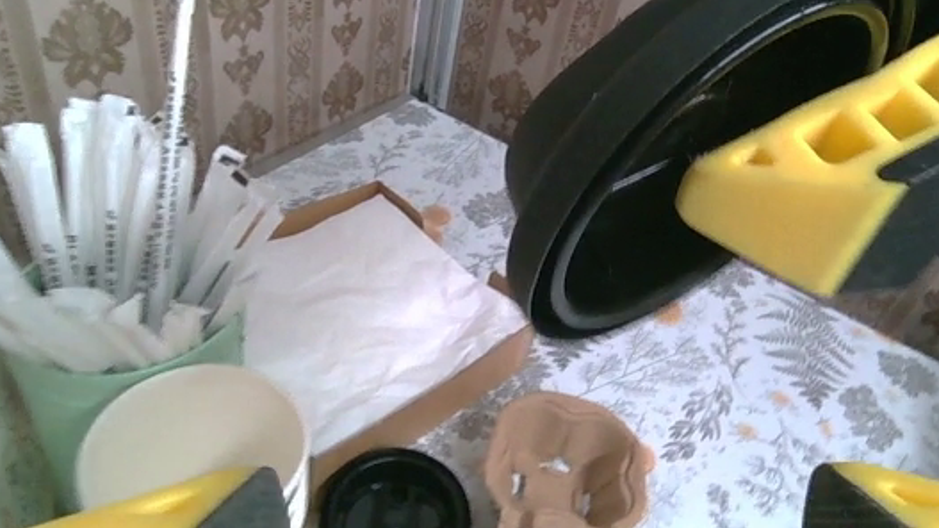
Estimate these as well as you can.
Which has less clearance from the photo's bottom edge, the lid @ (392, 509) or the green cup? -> the lid
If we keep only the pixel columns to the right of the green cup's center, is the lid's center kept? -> yes
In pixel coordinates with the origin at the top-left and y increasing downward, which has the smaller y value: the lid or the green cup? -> the green cup
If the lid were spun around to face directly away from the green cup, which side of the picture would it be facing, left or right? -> right
